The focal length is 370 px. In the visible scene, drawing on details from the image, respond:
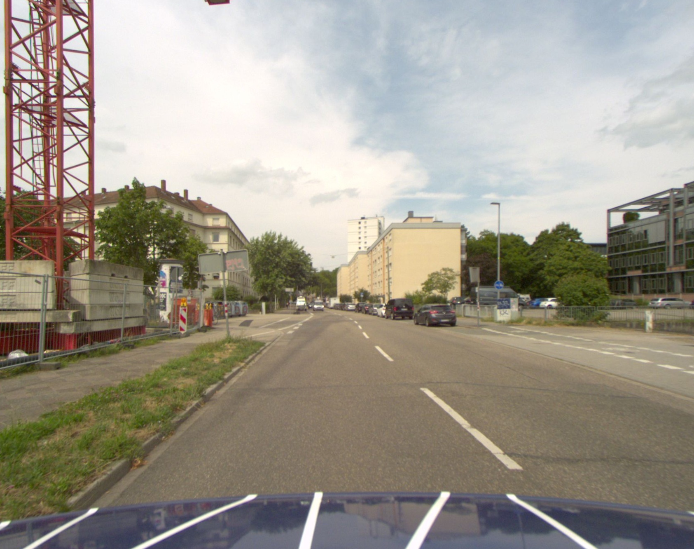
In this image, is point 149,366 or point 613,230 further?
point 613,230

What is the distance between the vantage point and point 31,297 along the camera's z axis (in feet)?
36.3

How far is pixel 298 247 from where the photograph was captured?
51095 mm

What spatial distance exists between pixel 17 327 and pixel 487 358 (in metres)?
15.9

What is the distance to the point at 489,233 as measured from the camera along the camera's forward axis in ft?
249

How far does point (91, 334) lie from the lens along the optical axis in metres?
12.1

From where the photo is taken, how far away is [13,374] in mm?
6623

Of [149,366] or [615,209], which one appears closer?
[149,366]

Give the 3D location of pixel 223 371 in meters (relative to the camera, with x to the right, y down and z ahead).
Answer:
(-2.79, 2.16, 8.04)

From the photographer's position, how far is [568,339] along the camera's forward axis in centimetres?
1558

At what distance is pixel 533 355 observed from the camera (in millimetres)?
10747

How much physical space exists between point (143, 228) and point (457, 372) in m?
20.9

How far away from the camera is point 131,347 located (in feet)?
36.6

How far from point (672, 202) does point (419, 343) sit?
6275 cm

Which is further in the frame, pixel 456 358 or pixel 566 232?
pixel 566 232

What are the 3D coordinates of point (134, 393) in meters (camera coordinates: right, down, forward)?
(-3.55, 1.98, 5.85)

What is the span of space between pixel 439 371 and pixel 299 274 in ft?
142

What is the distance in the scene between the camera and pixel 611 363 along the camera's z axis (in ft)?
30.9

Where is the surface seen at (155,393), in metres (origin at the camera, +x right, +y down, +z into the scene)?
(-3.22, 1.98, 5.90)

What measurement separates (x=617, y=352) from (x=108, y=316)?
16.7 metres

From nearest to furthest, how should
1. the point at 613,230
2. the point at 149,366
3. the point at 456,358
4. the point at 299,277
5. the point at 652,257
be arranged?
the point at 149,366
the point at 456,358
the point at 299,277
the point at 652,257
the point at 613,230

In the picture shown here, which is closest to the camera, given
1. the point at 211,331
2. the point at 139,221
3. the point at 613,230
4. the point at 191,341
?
the point at 191,341

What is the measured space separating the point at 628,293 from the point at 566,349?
6458cm
